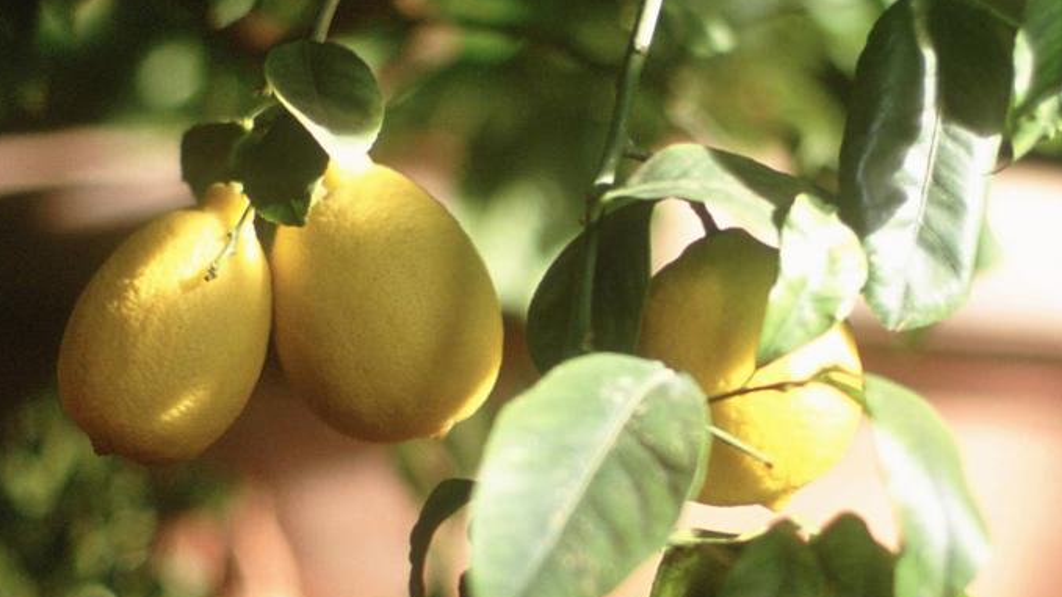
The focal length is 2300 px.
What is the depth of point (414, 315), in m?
0.65
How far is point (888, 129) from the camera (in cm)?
63.1
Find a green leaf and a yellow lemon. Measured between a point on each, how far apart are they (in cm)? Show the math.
Green leaf: pixel (924, 148), depth ≈ 63.3 cm
Yellow lemon: pixel (169, 331), depth ≈ 64.9 cm
Offset in the image plane ≈ 21.8 cm
Depth offset = 64.9 - 63.3 = 1.6 cm
Straight-line distance = √(offset in the image plane² + depth offset²) = √(21.8² + 1.6²) = 21.9 cm
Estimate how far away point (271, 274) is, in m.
0.69
